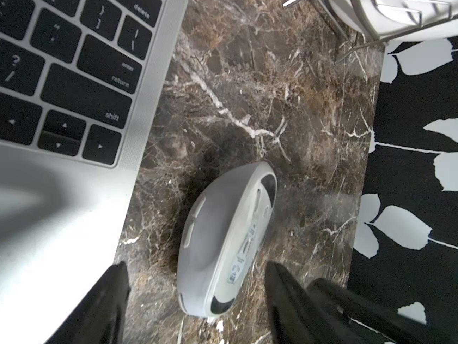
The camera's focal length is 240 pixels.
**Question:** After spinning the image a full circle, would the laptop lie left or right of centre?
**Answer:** left

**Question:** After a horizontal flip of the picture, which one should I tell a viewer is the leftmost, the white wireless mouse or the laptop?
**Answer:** the white wireless mouse

